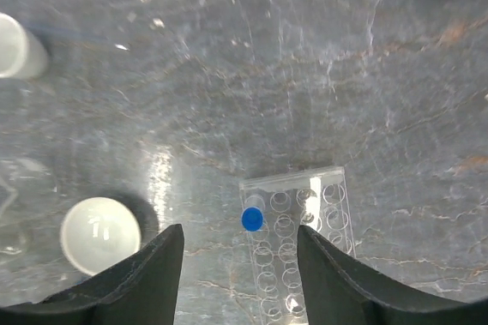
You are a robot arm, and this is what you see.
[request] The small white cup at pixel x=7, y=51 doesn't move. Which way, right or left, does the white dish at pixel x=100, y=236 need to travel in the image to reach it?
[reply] left
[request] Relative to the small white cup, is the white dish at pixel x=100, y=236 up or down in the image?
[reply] down
